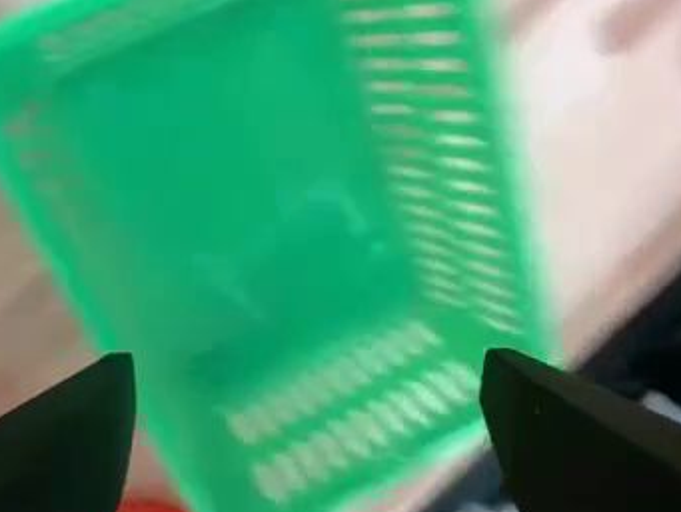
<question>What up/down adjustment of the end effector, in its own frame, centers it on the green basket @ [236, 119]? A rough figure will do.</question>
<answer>The TCP, moving up or down in the end effector's frame to center on the green basket @ [236, 119], needs to go 3 cm up.</answer>
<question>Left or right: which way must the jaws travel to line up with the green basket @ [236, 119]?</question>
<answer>In the photo, the green basket @ [236, 119] is found to the left of the gripper.</answer>
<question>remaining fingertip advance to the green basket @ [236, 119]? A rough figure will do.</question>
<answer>The remaining forward travel before the fingers are even with the green basket @ [236, 119] is 11 cm.</answer>
